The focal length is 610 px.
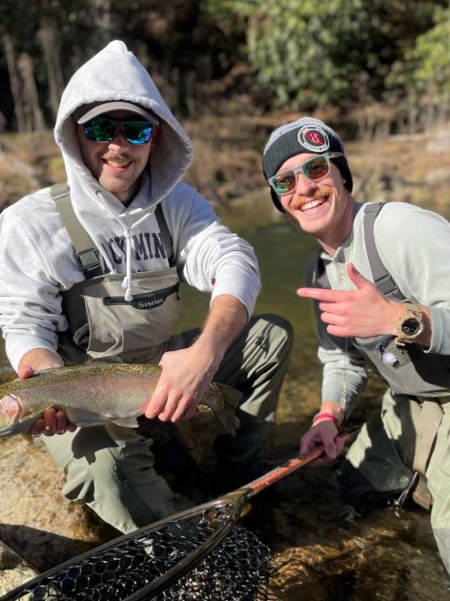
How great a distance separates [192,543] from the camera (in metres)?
2.63

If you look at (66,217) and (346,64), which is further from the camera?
(346,64)

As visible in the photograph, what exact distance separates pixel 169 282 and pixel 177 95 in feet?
64.2

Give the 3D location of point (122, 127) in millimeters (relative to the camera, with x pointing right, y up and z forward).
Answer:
(-523, 880, 3140)

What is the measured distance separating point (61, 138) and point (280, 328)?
164 cm

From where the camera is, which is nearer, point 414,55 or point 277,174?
point 277,174

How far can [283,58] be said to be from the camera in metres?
20.9

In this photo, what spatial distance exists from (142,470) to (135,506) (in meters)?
0.18

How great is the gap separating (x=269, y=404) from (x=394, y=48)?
76.3ft

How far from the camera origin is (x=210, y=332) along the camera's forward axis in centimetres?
285

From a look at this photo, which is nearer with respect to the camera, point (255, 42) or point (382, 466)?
point (382, 466)

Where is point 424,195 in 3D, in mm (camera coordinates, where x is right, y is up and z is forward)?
(4877, 2567, 15150)

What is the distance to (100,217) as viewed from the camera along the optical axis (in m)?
3.26

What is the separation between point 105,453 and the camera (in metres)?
2.92

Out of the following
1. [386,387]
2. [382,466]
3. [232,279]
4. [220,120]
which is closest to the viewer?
[232,279]

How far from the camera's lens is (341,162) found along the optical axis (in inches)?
131

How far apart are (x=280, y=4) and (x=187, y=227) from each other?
61.4ft

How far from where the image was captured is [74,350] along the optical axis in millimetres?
3389

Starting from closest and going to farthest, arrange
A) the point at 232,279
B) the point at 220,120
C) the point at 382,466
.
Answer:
1. the point at 232,279
2. the point at 382,466
3. the point at 220,120

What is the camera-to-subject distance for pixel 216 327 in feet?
9.48

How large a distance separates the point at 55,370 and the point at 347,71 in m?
21.1

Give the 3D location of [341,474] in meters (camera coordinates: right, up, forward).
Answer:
(0.76, -1.13, 3.95)

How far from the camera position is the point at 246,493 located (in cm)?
280
